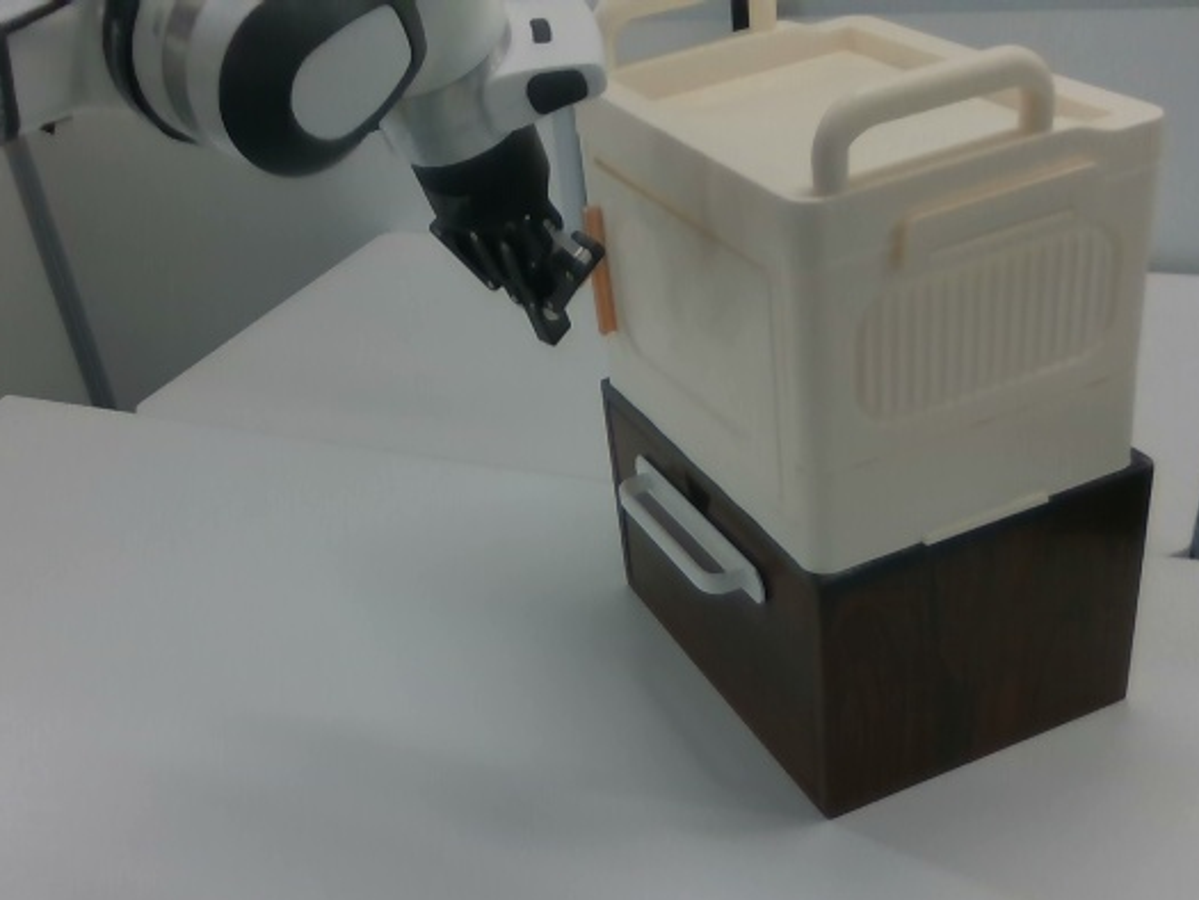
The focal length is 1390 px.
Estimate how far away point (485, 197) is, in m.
0.778
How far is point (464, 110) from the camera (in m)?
0.726
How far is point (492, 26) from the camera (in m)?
0.714
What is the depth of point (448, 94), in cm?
71.6
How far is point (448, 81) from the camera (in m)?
0.714
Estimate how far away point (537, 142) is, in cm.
78.7
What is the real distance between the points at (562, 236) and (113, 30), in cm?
27.0
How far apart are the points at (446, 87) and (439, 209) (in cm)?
9.5
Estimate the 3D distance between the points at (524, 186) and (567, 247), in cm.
4.9
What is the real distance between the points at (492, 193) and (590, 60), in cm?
9.2
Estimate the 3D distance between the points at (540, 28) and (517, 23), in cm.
1.3
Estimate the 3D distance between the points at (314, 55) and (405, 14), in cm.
5.8
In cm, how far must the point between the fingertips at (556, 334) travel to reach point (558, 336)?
1.6
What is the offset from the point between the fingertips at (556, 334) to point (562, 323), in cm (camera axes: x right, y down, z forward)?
0.4, -0.4, -2.1
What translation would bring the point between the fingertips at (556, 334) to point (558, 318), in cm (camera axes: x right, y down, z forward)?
0.1, -0.6, -2.6
